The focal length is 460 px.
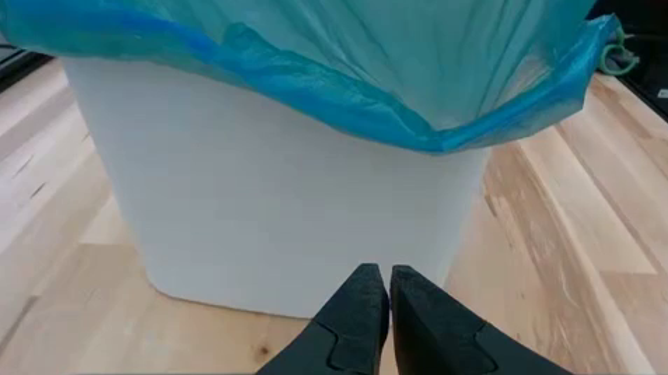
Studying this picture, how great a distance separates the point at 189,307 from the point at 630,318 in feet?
0.89

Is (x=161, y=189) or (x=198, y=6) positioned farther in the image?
(x=161, y=189)

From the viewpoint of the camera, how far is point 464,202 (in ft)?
0.65

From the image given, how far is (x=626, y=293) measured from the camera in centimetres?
28.6

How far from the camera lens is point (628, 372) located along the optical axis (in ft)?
0.79

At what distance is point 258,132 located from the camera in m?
0.18

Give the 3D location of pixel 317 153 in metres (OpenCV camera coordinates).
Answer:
(-0.007, -0.014, 0.185)

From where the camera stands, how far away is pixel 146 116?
7.41 inches

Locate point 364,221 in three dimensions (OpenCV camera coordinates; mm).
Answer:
(14, 16, 205)

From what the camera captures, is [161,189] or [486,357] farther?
[161,189]

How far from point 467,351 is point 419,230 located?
14.3 cm

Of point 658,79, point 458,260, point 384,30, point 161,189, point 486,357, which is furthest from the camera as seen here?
point 658,79

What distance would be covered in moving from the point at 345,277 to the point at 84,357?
14.4 centimetres

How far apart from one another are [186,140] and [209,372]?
12.3 cm

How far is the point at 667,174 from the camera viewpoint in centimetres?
40.5

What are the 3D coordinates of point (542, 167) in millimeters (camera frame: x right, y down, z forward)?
(189, -18, 405)

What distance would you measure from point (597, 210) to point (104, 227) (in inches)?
14.72

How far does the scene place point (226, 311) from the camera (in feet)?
0.87

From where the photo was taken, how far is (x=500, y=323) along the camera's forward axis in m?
0.26

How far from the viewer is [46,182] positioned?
360 millimetres

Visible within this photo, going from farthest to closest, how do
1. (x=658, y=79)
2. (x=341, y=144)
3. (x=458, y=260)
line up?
(x=658, y=79) > (x=458, y=260) > (x=341, y=144)

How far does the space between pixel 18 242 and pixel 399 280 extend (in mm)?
306

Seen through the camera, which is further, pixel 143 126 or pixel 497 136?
pixel 143 126
